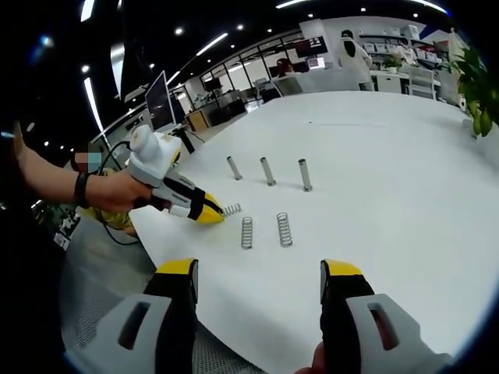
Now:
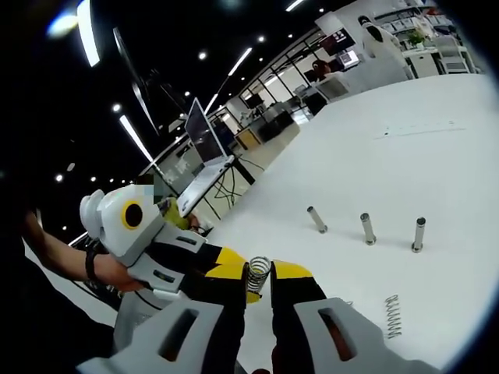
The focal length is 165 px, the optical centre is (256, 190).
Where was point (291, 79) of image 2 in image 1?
[255, 70]
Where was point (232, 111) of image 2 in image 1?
[189, 90]
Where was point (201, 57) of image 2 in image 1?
[177, 32]
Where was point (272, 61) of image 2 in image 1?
[243, 49]
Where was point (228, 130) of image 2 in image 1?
[180, 109]
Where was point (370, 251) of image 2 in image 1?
[270, 190]
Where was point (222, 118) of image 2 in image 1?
[178, 96]
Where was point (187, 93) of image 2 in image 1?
[152, 65]
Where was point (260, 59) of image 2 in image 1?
[232, 46]
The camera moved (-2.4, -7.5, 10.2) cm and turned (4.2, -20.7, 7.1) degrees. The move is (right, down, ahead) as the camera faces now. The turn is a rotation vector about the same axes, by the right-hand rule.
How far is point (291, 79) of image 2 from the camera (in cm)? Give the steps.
In image 1: (255, 70)
Lens distortion: too large to triangulate
Depth ≈ 466.5 cm
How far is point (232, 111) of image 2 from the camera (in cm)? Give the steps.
In image 1: (189, 90)
Lens distortion: too large to triangulate
Depth ≈ 537.9 cm
